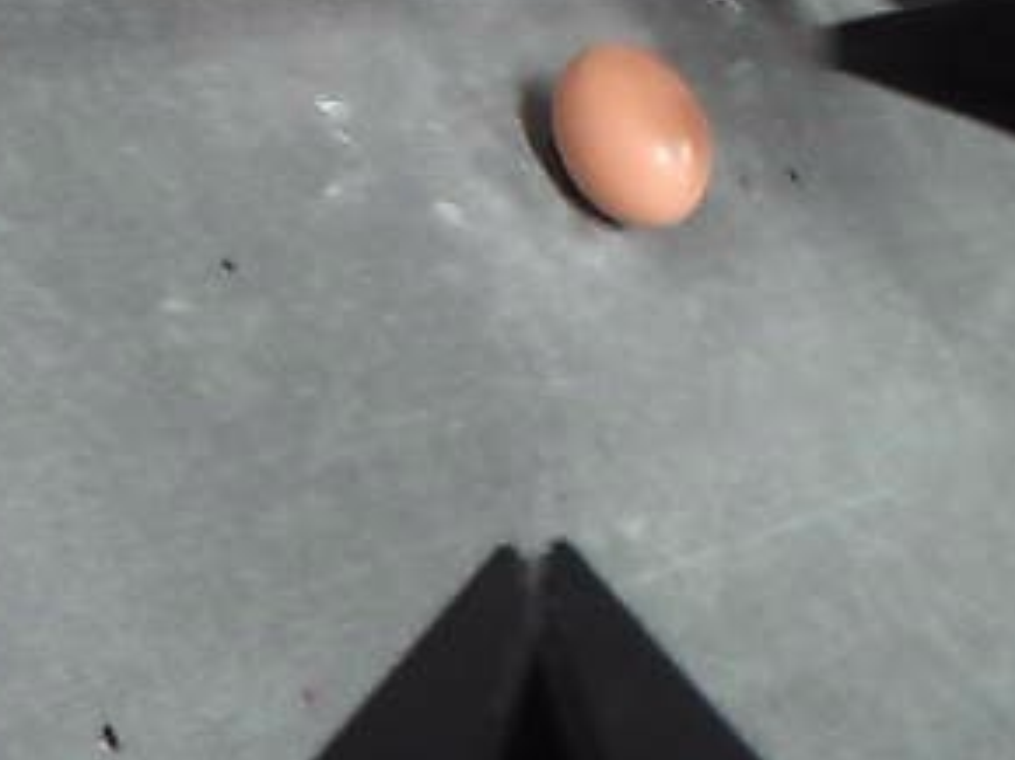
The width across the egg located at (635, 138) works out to 4.5cm.
